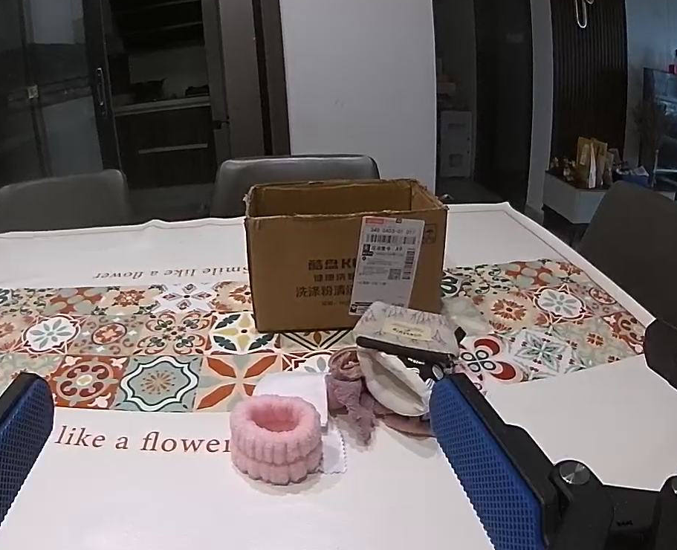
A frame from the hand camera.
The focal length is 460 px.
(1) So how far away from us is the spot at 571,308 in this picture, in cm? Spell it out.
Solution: sixty-one centimetres
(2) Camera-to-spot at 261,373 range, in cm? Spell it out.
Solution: forty-nine centimetres
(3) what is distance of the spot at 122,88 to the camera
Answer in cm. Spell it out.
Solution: three hundred forty-four centimetres
